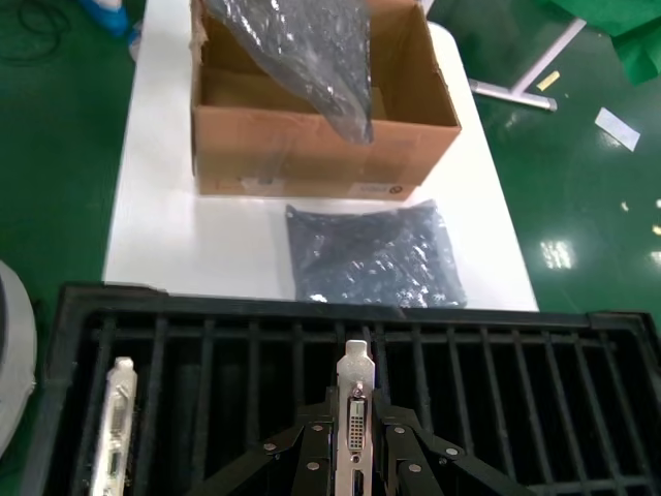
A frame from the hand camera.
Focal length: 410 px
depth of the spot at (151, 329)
33.8 cm.
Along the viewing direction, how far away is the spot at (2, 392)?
It's about 79.4 cm away.
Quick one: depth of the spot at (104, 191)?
122.3 cm.
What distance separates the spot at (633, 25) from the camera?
Depth: 152.1 cm.
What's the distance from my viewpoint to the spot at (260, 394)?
Depth: 36.5 cm.
